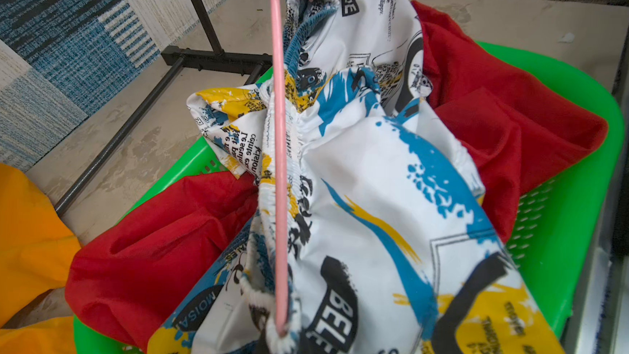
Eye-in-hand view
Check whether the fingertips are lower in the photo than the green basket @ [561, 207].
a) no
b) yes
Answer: b
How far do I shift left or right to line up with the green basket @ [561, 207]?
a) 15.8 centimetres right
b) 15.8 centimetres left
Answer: a
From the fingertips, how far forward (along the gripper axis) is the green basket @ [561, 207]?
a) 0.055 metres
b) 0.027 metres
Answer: a
